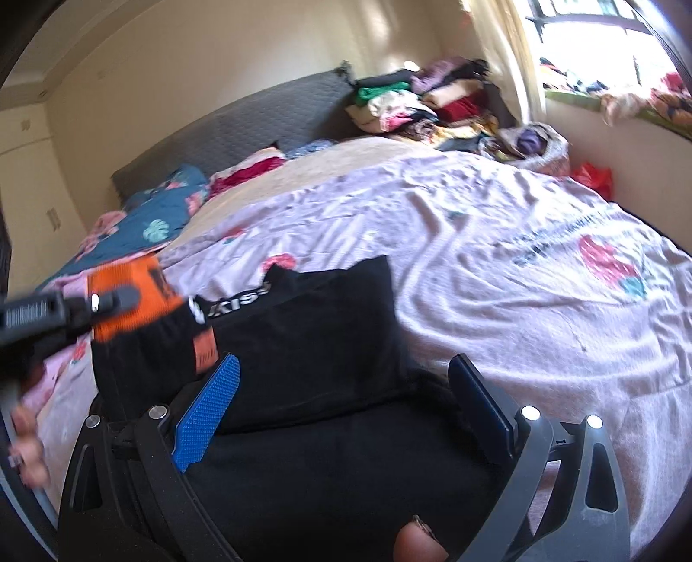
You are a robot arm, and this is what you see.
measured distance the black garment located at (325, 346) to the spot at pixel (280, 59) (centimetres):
233.3
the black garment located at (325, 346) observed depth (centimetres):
22.7
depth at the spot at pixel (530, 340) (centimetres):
16.2
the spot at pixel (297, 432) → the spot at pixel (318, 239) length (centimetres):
32.2
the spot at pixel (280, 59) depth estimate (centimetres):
152.8
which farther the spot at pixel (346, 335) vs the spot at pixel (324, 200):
spot at pixel (324, 200)
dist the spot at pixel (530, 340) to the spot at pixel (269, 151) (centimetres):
185.6
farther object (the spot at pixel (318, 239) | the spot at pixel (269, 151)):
spot at pixel (269, 151)
